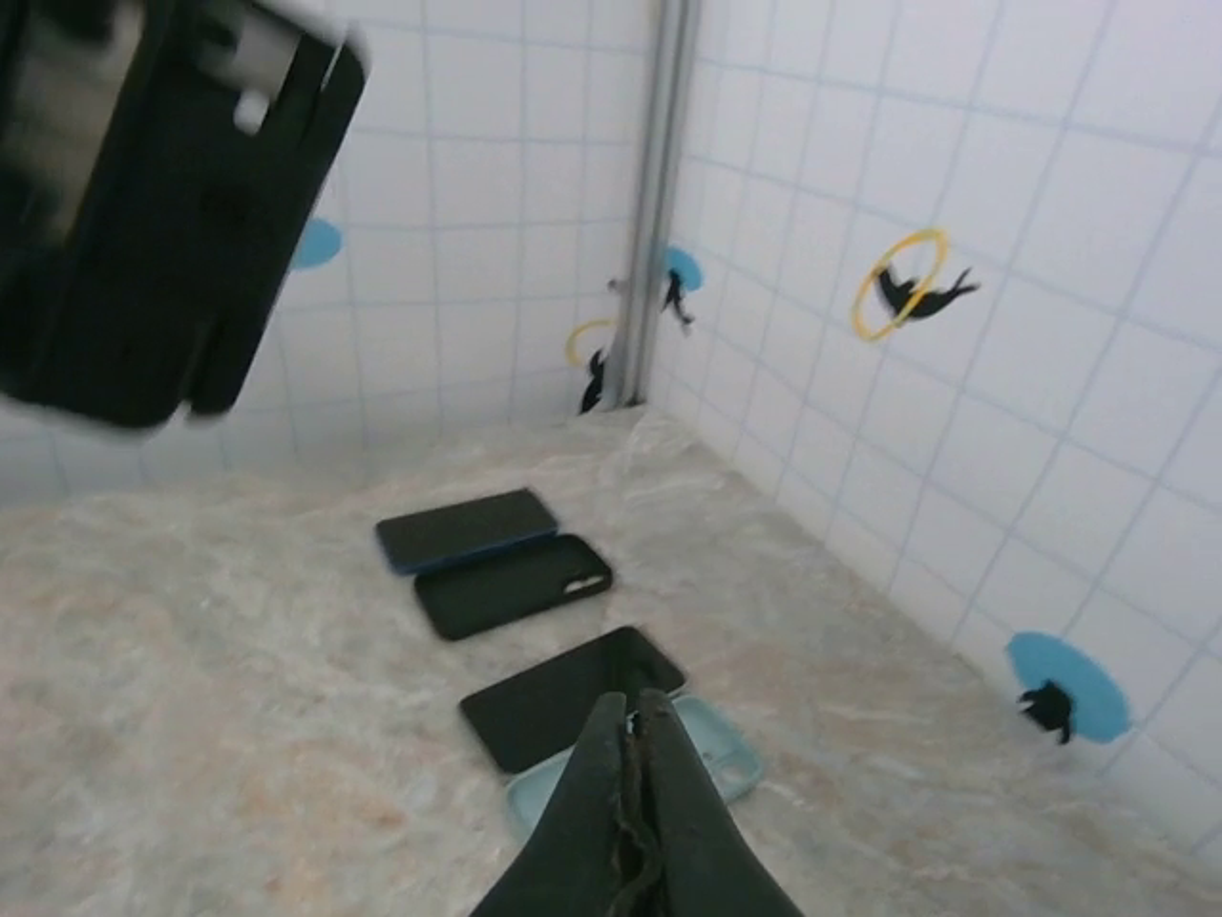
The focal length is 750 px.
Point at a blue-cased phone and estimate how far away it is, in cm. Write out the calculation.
Location: (468, 528)
Opposite edges: (382, 551), (550, 513)
Apparent size = sqrt((550 - 382)**2 + (551 - 513)**2) = 172 px
Real size ~ 14.5 cm
Distance from the camera = focal length * real size / apparent size = 750 * 14.5 / 172 = 63.2 cm
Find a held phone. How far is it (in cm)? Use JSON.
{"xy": [163, 213], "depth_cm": 9.8}
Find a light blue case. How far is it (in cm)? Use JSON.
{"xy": [718, 749], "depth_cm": 47.4}
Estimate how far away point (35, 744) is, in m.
0.429
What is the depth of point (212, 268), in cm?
10.3
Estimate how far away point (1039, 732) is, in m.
0.518
